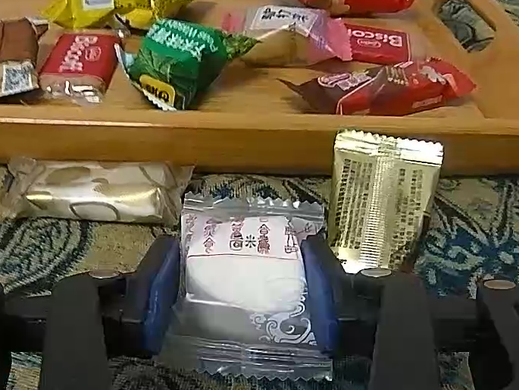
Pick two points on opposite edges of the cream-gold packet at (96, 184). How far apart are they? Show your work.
True size ≈ 2.2 cm
Edges: (95, 222), (98, 162)
Apparent size = √((98 - 95)² + (222 - 162)²) = 60 px
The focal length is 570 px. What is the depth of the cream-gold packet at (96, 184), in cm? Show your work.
Depth = focal length · true size / apparent size = 570 · 2.2 / 60 = 20.9 cm
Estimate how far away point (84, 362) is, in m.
0.070
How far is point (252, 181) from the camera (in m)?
0.218
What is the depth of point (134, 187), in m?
0.195
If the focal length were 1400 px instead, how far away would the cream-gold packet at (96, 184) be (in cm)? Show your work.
Depth = focal length · true size / apparent size = 1400 · 2.2 / 60 = 51.3 cm
